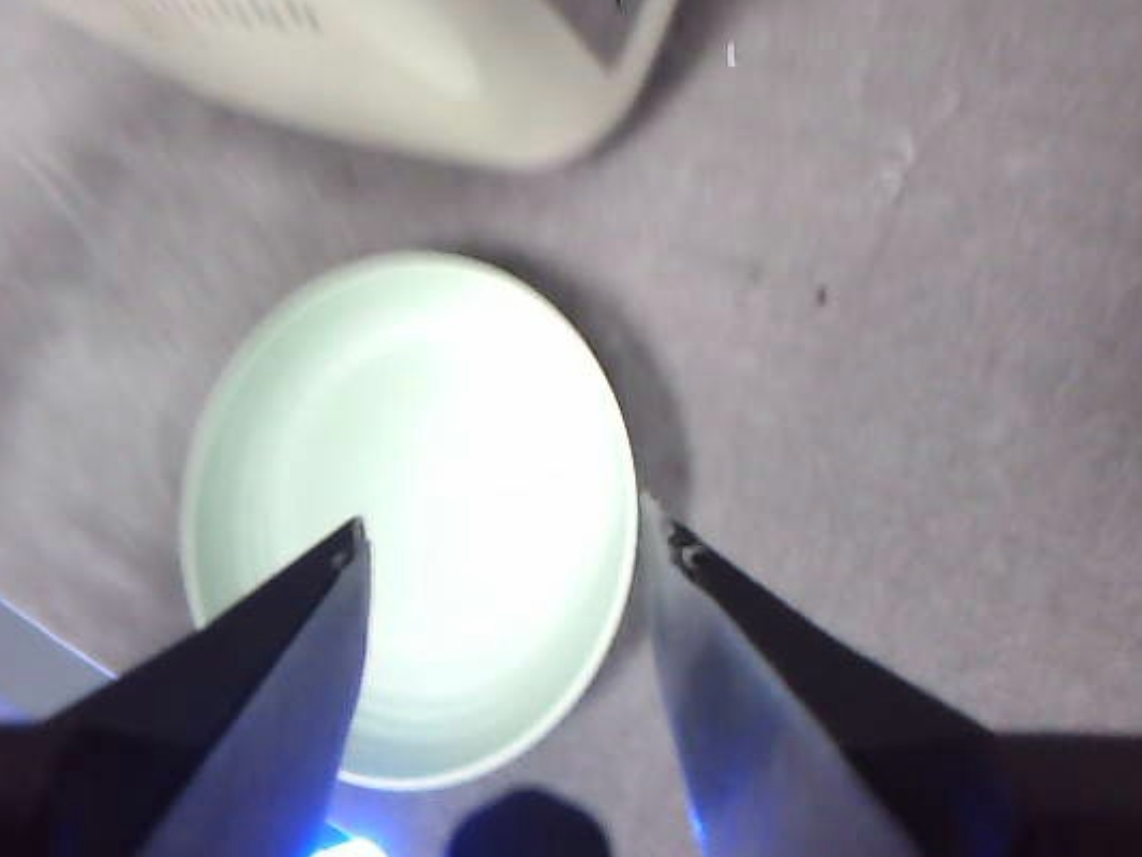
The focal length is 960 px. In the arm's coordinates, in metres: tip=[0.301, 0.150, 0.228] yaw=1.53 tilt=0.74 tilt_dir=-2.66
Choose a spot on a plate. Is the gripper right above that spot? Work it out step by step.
Plate: pixel (411, 510)
Where the gripper would land: (775, 582)
Offset right in the image ~ -0.143 m
Offset up in the image ~ 0.028 m
Image right, in the arm's axes = (cos(yaw), sin(yaw)) = (cos(1.53), sin(1.53)) = (0.041, 0.999)
Image up, in the arm's axes = (-sin(yaw), cos(yaw)) = (-0.999, 0.041)
Move = offset right * image right + offset up * image up = -0.143 * (0.041, 0.999) + 0.028 * (-0.999, 0.041) = (-0.034, -0.142) m
Goal = tip + move = (0.301, 0.150) + (-0.034, -0.142) = (0.267, 0.008) m
Distance to move = sqrt((-0.034)**2 + (-0.142)**2) = 0.146 m
Lined up (within 0.02 m)? 0.146 >= 0.02, so no
